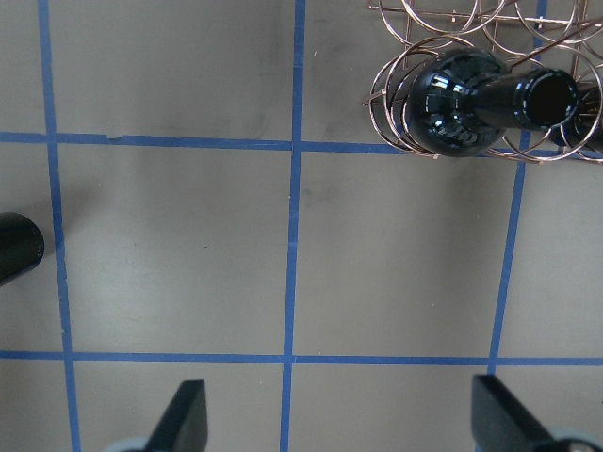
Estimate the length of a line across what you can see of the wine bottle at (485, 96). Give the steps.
True span ≈ 6.0 cm
Edges: (469, 48), (500, 137)
Span in pixels = √((500 - 469)² + (137 - 48)²) = 94 px
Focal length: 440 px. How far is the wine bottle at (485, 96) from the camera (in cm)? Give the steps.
Distance = focal length · true span / span in pixels = 440 · 6.0 / 94 = 28.1 cm
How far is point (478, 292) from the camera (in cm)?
48.5
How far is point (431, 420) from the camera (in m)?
0.519
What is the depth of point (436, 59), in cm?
28.6
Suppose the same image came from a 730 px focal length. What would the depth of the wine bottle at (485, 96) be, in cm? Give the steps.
Distance = focal length · true span / span in pixels = 730 · 6.0 / 94 = 46.6 cm
